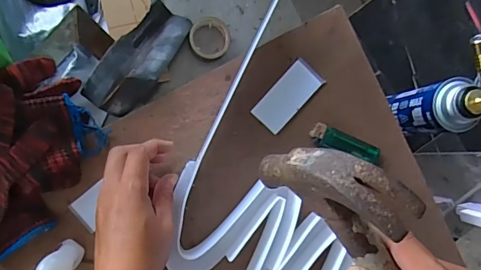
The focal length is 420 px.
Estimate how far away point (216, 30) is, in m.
0.45
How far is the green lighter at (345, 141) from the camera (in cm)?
46.6
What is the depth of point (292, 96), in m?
0.46
